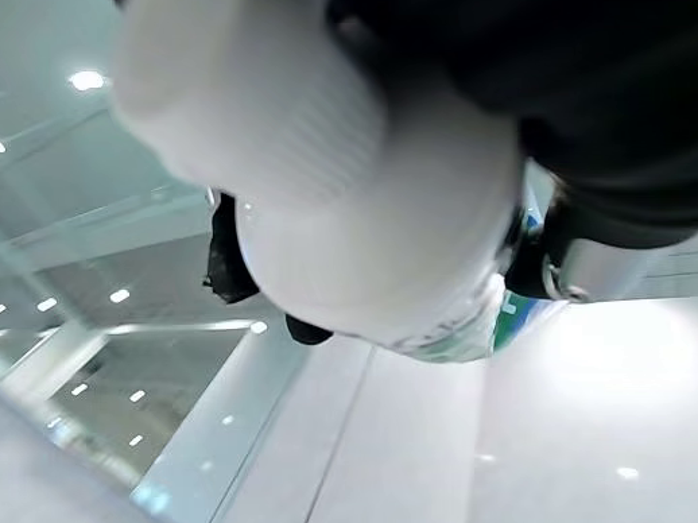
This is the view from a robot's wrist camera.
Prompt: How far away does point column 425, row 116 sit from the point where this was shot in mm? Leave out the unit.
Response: 66

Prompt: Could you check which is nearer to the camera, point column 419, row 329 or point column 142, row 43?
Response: point column 142, row 43

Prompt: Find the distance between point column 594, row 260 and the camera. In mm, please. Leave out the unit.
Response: 94

